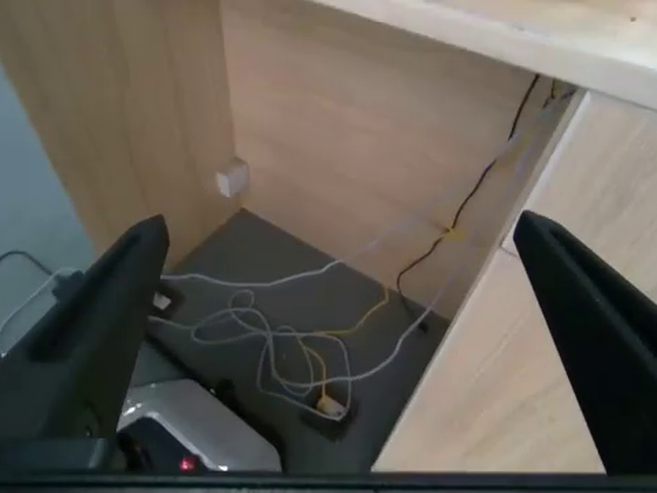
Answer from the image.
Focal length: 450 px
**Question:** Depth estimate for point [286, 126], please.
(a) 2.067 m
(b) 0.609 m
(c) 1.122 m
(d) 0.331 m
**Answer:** c

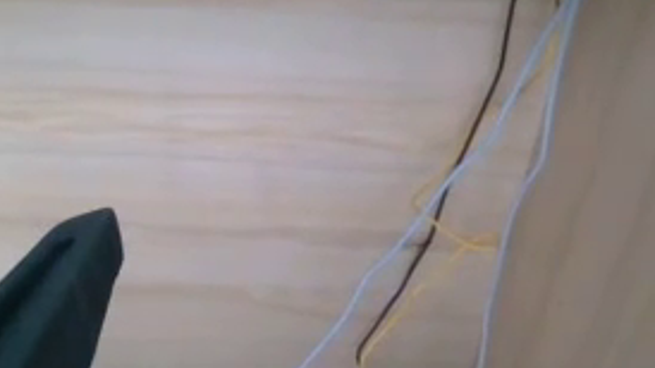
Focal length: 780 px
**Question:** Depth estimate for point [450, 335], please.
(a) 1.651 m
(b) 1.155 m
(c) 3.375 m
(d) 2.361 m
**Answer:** b

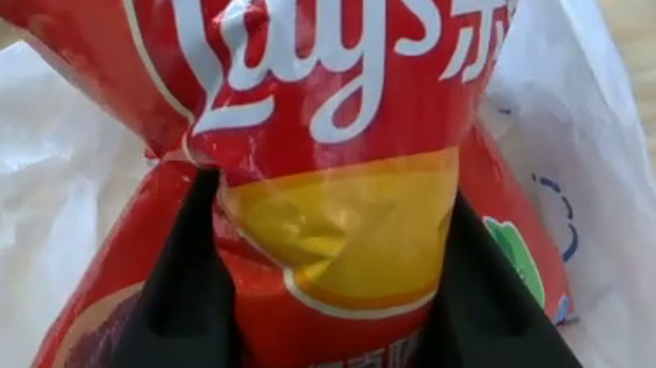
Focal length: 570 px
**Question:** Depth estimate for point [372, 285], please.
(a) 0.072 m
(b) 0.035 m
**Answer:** a

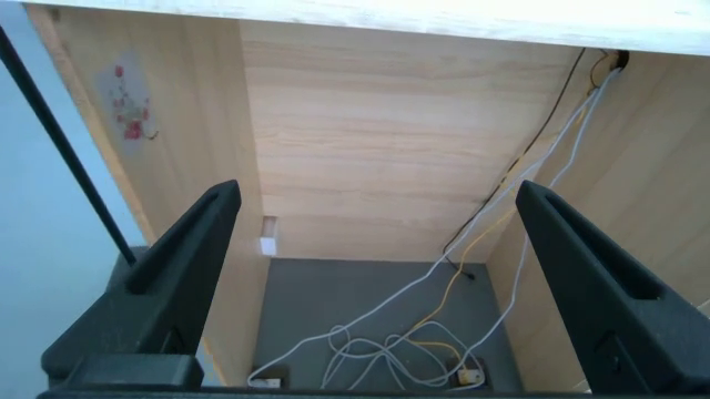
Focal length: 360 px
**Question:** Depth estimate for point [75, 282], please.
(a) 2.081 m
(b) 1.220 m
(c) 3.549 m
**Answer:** b

